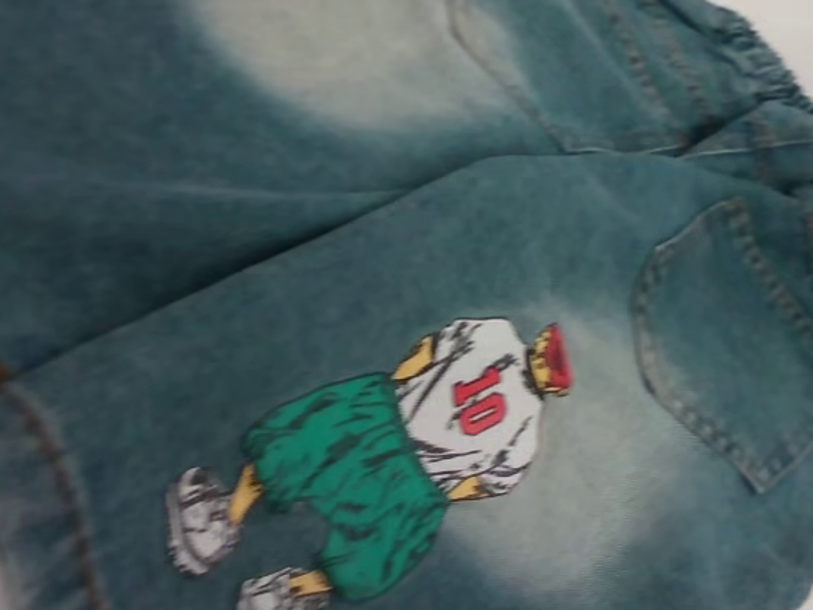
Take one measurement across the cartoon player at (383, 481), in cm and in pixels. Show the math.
True size ≈ 5.7 cm
Edges: (336, 384), (420, 557)
Apparent size = √((420 - 336)² + (557 - 384)²) = 192 px
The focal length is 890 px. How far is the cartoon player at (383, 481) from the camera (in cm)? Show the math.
Depth = focal length × true size / apparent size = 890 × 5.7 / 192 = 26.4 cm
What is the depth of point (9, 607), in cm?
19.6
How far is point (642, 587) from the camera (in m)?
0.31
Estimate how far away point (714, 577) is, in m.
0.33
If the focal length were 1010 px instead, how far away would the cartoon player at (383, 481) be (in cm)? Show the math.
Depth = focal length × true size / apparent size = 1010 × 5.7 / 192 = 30.0 cm
